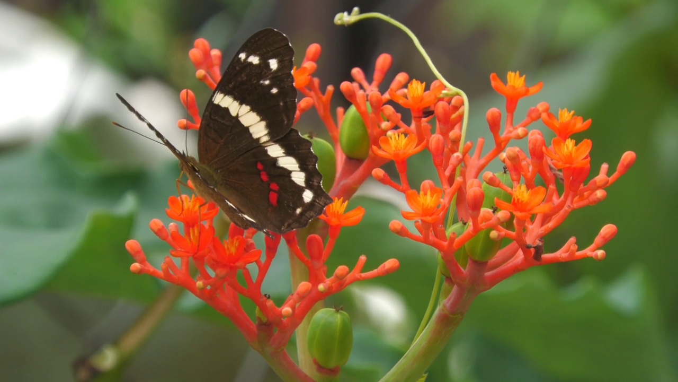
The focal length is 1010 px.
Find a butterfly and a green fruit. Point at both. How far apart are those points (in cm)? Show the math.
Butterfly: pixel (254, 142), depth ≈ 21.6 cm
Green fruit: pixel (330, 338), depth ≈ 18.7 cm
Gap across the image ≈ 4.1 cm
Depth gap = 21.6 - 18.7 = 2.9 cm
Straight-line distance = sqrt(gap across the image^2 + depth gap^2) = sqrt(4.1^2 + 2.9^2) = 5.0 cm
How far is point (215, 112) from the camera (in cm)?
21.4
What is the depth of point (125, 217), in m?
0.246
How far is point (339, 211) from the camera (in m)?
0.190
